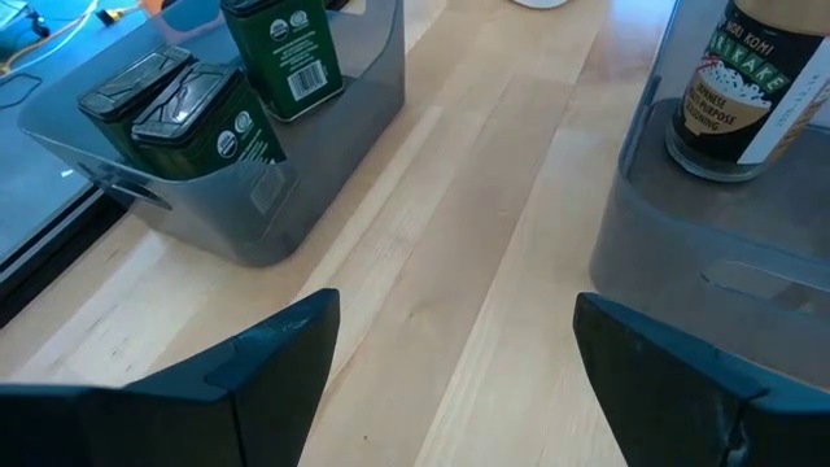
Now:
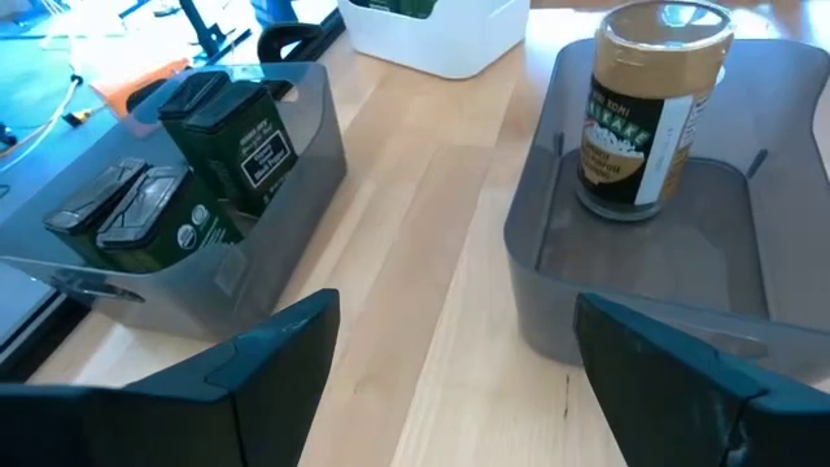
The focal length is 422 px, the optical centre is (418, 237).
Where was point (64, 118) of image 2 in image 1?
[97, 15]
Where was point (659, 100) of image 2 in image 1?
[817, 37]
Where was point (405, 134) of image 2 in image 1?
[476, 59]
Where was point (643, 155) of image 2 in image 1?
[771, 104]
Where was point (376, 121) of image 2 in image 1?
[446, 42]
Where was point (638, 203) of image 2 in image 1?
[742, 161]
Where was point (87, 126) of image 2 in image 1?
[119, 26]
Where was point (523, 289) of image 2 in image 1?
[624, 230]
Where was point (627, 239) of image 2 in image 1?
[716, 200]
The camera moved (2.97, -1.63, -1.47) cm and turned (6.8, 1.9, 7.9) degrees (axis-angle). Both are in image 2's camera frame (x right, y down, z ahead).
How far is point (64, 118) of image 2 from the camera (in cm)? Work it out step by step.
Match in image 1: (97, 15)
Lens distortion: small
Without the rotation = (97, 15) rotated by (-6.8, -1.9, -7.9) degrees = (67, 115)
Disparity in x = 67 - 64 = 3 px, too small to triangulate
Depth ≈ 242.5 cm
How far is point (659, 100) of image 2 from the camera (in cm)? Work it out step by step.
Match in image 1: (817, 37)
Lens distortion: small
Without the rotation = (817, 37) rotated by (-6.8, -1.9, -7.9) degrees = (746, 53)
Disparity in x = 746 - 659 = 87 px
Pixels from centre = 746 - 418 = 328 px
Depth = (focal length × move right - pixels from centre × move ahead) / disparity = (422 × 2.97 - 328 × (-1.47)) / 87 = (1253.34 - (-482.16)) / 87 = 1735.5 / 87 = 19.9 cm
